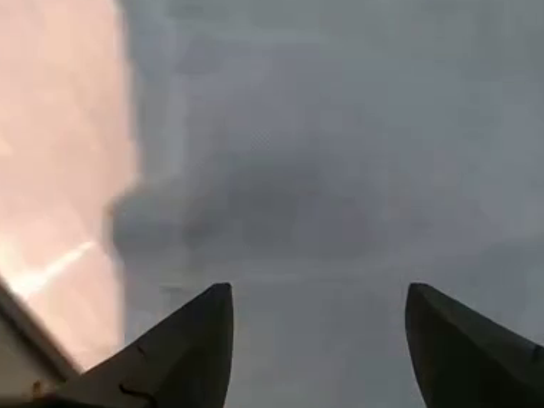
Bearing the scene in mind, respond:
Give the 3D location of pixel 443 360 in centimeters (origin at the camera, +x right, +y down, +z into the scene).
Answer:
(3.3, 3.0, 8.6)

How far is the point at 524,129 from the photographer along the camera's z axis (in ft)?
0.587

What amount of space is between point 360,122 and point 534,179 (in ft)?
0.240

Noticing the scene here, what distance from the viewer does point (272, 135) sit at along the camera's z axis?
191 mm

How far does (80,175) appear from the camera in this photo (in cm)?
20.4

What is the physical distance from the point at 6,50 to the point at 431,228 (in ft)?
0.629

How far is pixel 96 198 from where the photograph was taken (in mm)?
206

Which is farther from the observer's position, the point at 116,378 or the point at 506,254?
the point at 506,254

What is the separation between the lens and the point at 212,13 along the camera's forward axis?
0.601 feet

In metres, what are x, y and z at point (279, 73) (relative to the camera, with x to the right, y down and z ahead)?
(0.003, -0.051, 0.185)

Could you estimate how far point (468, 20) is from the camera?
0.565ft

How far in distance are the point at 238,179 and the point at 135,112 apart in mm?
51

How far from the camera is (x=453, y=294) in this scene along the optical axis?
19.7 cm

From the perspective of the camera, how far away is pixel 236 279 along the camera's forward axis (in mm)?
208

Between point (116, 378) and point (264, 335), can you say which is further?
point (264, 335)

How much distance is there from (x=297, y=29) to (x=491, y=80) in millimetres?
77

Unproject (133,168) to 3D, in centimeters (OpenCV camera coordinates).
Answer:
(-6.0, -1.5, 20.2)

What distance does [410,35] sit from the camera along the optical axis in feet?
0.578

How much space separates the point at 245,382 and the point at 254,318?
0.113 ft

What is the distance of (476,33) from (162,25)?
0.393ft
